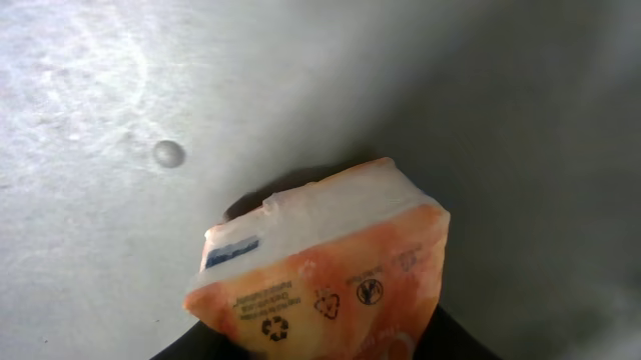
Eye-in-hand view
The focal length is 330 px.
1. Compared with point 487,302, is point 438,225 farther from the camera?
no
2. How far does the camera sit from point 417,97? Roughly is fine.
0.07 m
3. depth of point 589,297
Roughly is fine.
0.12 m
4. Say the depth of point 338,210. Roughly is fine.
0.07 m
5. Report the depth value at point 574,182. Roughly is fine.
0.09 m
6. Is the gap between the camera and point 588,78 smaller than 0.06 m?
no
